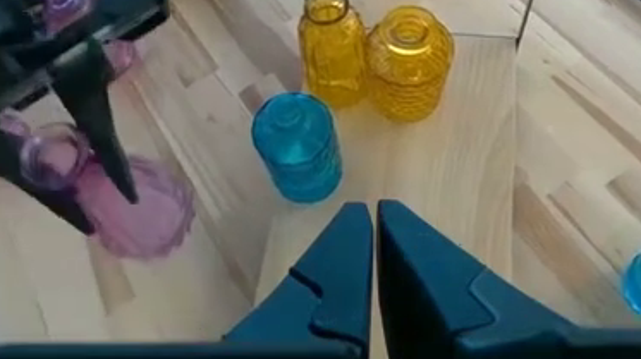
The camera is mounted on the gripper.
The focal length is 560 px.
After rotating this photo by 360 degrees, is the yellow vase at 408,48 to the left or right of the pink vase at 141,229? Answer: Right
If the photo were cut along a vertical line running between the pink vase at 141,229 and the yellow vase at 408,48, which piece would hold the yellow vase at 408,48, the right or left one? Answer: Right
